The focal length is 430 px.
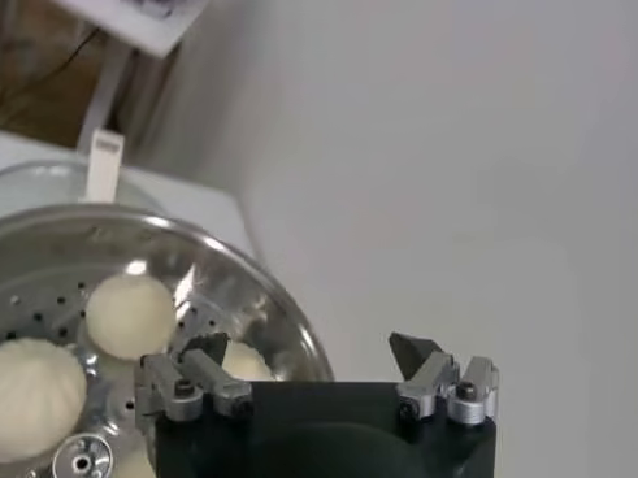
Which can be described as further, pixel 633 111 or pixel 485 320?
pixel 485 320

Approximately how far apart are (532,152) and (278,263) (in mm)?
468

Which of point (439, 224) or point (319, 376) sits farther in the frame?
point (439, 224)

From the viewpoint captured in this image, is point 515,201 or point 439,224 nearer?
point 515,201

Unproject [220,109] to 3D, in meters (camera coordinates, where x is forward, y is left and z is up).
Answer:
(1.117, 0.260, 0.338)

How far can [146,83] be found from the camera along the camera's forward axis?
1.450 meters

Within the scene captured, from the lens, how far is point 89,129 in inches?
44.88

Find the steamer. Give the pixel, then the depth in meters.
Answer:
(261,298), 0.417 meters

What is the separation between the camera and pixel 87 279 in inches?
14.86

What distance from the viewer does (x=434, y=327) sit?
0.527m

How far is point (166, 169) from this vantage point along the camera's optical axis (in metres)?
1.342

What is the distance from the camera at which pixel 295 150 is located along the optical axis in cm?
81.8

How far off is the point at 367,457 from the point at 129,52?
1.243 meters

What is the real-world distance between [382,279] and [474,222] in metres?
0.151

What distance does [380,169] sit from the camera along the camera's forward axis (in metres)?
0.638

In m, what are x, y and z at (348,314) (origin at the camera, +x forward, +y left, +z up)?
(0.640, -0.043, -0.112)

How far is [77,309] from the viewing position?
1.148ft

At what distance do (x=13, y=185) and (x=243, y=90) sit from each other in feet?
1.884
